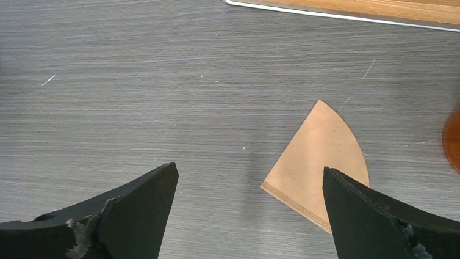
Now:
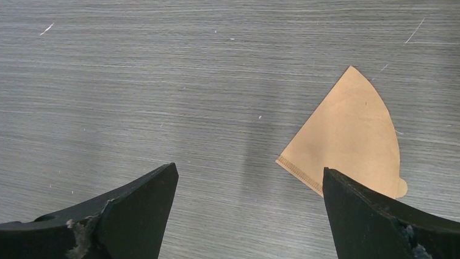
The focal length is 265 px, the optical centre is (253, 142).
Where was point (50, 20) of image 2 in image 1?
[52, 72]
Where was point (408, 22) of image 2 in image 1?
[362, 62]
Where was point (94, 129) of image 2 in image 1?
[90, 167]
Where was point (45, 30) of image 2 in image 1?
[47, 81]
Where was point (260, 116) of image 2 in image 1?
[244, 147]
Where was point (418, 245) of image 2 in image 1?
on the gripper
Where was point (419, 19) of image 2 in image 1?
[371, 59]
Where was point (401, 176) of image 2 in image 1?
hidden
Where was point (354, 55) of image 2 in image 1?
[321, 91]
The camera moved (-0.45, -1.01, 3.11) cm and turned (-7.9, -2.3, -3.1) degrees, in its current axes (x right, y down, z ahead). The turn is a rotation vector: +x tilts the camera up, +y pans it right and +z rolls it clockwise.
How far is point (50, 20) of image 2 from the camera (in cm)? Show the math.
Match in image 1: (52, 72)
Lens distortion: small
With the camera's turn undone = (52, 72) rotated by (7.9, 2.3, 3.1) degrees = (64, 23)
Disparity in x = 64 - 50 = 14 px
Pixels from centre = 64 - 253 = -189 px
Depth = (focal length · move right - pixels from centre · move ahead) / disparity = (265 · (-0.45) - (-189) · 3.11) / 14 = (-119.25 - (-587.79)) / 14 = 468.54 / 14 = 33.5 cm
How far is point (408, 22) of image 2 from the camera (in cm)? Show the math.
Match in image 1: (362, 62)
Lens distortion: small
With the camera's turn undone = (362, 62) rotated by (7.9, 2.3, 3.1) degrees = (386, 25)
Disparity in x = 386 - 408 = -22 px
Pixels from centre = 386 - 253 = 133 px
Depth = (focal length · move right - pixels from centre · move ahead) / disparity = (265 · (-0.45) - 133 · 3.11) / (-22) = (-119.25 - 413.63) / (-22) = -532.88 / (-22) = 24.2 cm
